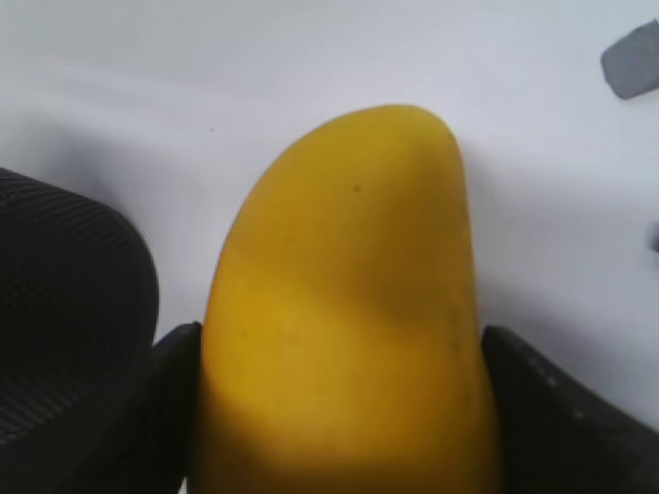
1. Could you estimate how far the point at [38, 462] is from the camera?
6.7cm
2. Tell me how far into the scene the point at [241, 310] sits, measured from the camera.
9.3cm
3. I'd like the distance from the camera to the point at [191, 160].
16.5cm
